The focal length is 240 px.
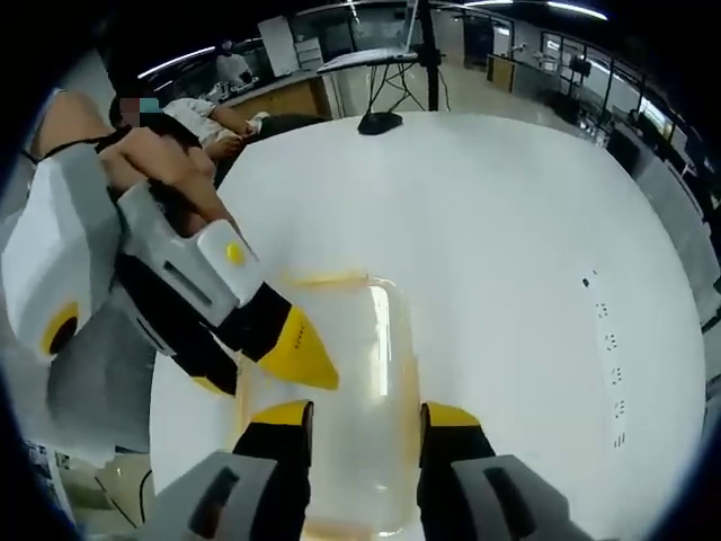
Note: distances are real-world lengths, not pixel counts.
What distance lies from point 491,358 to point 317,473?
19.0 cm

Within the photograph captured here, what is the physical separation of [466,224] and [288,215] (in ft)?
0.790

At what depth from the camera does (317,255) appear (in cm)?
27.3

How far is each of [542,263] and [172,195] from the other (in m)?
0.329

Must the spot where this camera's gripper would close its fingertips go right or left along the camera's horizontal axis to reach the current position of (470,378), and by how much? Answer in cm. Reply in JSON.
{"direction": "right", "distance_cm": 8.5}

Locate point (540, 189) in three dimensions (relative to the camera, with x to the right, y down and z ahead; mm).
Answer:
(289, -159, 281)

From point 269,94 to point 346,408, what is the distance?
5.807 feet

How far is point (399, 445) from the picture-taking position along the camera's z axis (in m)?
0.166

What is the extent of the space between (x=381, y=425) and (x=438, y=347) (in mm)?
86

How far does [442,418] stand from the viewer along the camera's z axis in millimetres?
81

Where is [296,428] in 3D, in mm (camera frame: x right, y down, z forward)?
(-24, 53, 75)

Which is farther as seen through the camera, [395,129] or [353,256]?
[395,129]

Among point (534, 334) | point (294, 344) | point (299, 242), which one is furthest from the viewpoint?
point (299, 242)

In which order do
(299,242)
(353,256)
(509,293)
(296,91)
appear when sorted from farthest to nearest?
1. (296,91)
2. (299,242)
3. (353,256)
4. (509,293)

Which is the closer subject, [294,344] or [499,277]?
[294,344]

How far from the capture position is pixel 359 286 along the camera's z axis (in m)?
0.245

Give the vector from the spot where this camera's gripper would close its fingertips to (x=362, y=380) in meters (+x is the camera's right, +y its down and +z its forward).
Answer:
(-0.011, 0.027, 0.072)

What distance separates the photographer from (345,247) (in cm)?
27.2

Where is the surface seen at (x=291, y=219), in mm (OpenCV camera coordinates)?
(-99, -96, 313)

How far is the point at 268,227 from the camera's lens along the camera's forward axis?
31.5 centimetres

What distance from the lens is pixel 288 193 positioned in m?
0.347

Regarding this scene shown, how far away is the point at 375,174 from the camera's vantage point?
1.099ft

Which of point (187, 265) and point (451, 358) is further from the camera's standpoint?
point (451, 358)

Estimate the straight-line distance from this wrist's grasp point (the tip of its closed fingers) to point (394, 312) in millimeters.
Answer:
105

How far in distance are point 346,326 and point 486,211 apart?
23.0 cm

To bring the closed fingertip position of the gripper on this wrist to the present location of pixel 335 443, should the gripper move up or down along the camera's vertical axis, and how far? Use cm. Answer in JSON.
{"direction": "down", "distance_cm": 8.1}

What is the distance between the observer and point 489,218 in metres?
0.265
